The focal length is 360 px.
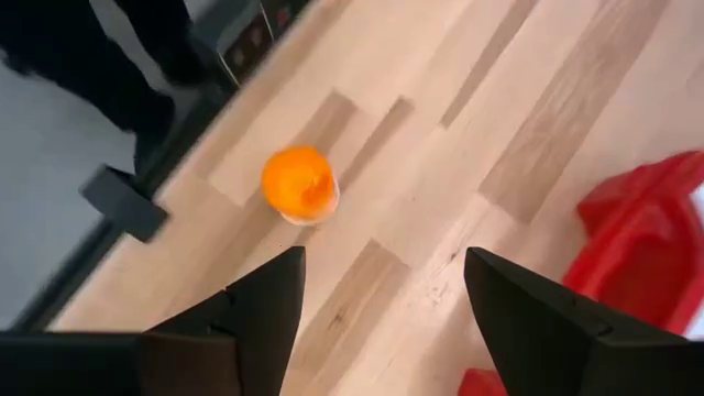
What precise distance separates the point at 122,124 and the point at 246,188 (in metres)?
0.103

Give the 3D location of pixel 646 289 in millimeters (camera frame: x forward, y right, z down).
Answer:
(194, 162, 49)

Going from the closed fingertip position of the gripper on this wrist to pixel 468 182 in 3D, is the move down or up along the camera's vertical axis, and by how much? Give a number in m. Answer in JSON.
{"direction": "up", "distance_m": 0.032}

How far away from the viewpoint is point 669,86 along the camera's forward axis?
0.282m

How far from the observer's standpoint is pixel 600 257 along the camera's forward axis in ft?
0.642

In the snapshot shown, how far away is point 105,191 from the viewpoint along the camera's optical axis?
0.243m

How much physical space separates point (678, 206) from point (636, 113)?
12.7cm

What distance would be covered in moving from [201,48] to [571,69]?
0.899ft

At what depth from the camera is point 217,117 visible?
0.263m

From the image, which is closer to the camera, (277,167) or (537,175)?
(277,167)

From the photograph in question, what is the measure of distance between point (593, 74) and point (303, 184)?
0.254 meters

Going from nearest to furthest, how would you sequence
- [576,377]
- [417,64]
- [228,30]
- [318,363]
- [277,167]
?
[576,377]
[277,167]
[228,30]
[318,363]
[417,64]

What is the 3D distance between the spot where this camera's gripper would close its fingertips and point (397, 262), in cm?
15.1

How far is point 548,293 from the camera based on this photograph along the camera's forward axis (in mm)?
73

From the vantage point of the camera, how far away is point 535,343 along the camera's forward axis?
71mm

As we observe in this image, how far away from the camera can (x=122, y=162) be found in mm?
256

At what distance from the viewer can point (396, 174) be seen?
0.264 meters

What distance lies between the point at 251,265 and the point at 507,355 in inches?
7.89

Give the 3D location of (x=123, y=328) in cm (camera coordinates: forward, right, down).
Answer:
(24.2, -15.6, 8.8)

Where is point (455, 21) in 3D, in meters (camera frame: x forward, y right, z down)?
(0.281, 0.082, -0.142)

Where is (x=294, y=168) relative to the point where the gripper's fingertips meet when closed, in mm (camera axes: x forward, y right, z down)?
(77, -41, -35)

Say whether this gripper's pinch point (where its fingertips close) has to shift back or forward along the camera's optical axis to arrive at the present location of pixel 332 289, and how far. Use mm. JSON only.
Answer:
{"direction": "forward", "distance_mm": 142}

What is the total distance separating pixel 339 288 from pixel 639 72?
29.2 cm

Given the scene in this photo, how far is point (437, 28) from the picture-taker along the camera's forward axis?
0.280 meters

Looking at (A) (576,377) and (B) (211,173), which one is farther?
(B) (211,173)

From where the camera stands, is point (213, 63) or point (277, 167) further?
point (213, 63)

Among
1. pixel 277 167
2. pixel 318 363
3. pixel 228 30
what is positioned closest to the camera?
pixel 277 167
